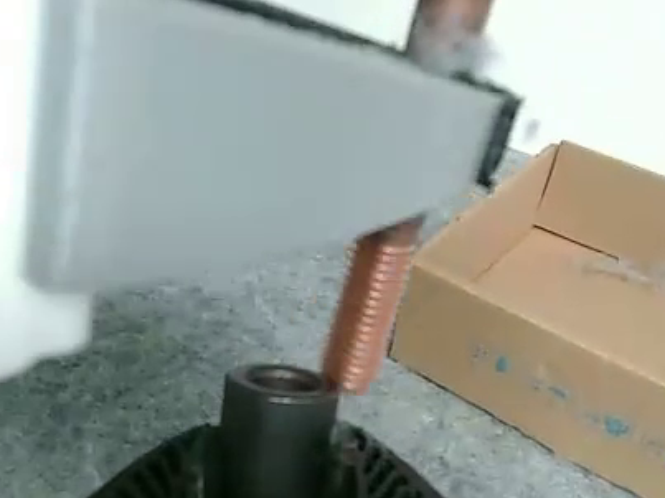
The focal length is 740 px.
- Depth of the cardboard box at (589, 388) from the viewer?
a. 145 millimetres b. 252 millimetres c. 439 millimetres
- b
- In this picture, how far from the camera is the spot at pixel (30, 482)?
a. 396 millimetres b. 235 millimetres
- b
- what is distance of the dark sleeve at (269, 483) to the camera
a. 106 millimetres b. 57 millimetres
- a
